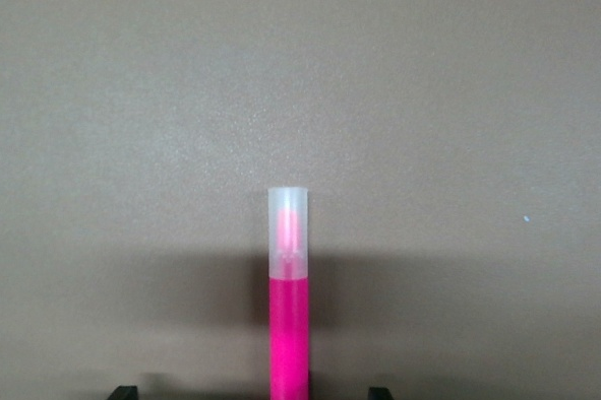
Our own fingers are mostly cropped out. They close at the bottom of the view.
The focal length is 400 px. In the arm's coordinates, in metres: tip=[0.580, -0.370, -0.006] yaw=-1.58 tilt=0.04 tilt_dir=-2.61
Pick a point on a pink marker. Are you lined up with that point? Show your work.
Pink marker: pixel (289, 345)
Going straight down, the gripper lands at: (254, 395)
Gap right in the picture ~ 0.015 m
Gap up in the picture ~ 0.025 m
Picture right, in the arm's axes = (cos(yaw), sin(yaw)) = (cos(-1.58), sin(-1.58)) = (-0.009, -1.000)
Picture up, in the arm's axes = (-sin(yaw), cos(yaw)) = (1.000, -0.009)
Move = gap right * picture right + gap up * picture up = 0.015 * (-0.009, -1.000) + 0.025 * (1.000, -0.009) = (0.025, -0.015) m
New position = tip + move = (0.580, -0.370) + (0.025, -0.015) = (0.605, -0.385) m
Distance to move = sqrt(0.025**2 + (-0.015)**2) = 0.029 m
Lined up (within 0.02 m)? 0.029 >= 0.02, so no
